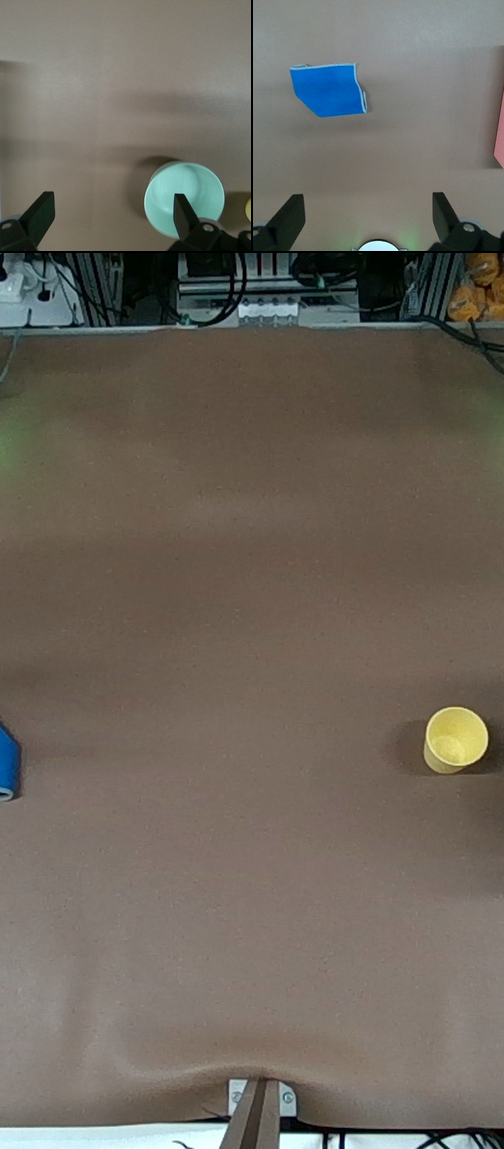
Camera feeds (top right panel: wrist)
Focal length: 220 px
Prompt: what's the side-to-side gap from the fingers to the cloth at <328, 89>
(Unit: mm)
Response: left by 128 millimetres

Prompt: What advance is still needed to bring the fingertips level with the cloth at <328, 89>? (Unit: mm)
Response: 407 millimetres

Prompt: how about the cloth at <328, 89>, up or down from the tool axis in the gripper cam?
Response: up

